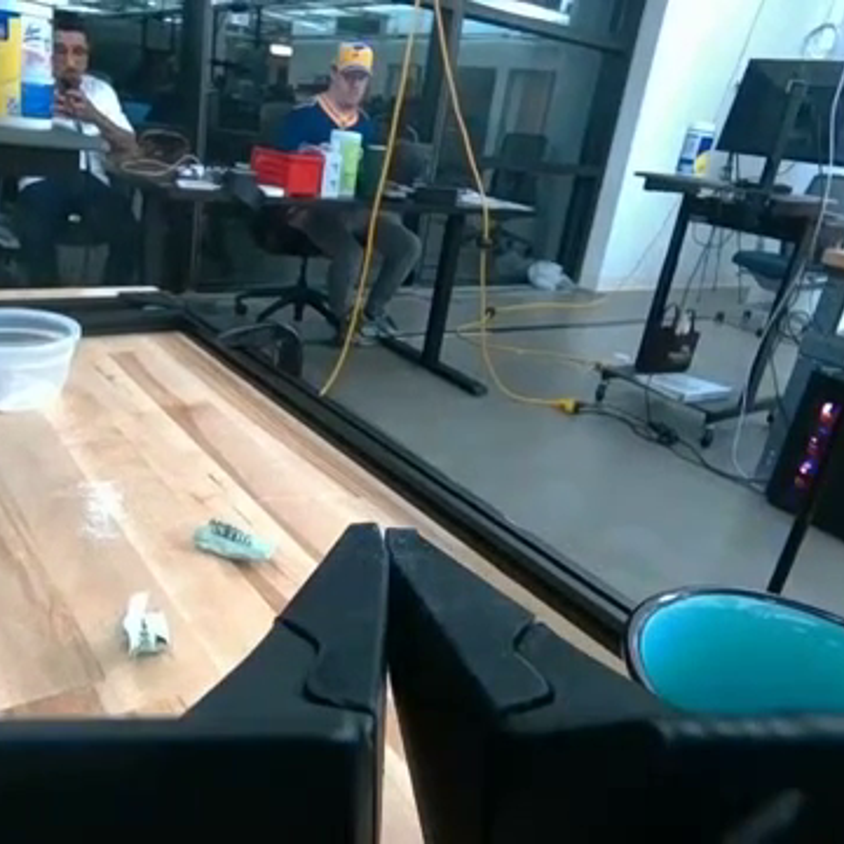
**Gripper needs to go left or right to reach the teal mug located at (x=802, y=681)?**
right

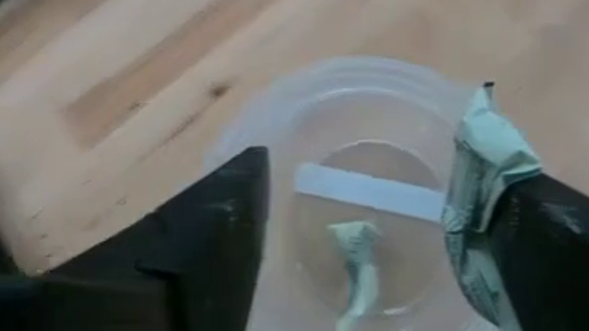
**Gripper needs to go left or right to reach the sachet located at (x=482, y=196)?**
right

